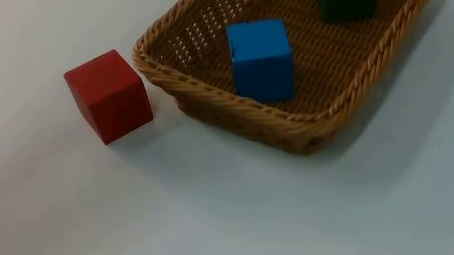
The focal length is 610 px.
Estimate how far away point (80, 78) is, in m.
0.51
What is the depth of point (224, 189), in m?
0.48
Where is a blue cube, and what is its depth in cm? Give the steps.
Position in the image: (260, 45)
Endpoints: (232, 65), (291, 57)
Size in the image = √((291 - 232)² + (65 - 57)²) = 60 px
Actual size ≈ 4.8 cm
Distance from the camera = focal length × actual size / size in the image = 610 × 4.8 / 60 = 48.8 cm
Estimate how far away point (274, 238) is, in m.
0.45
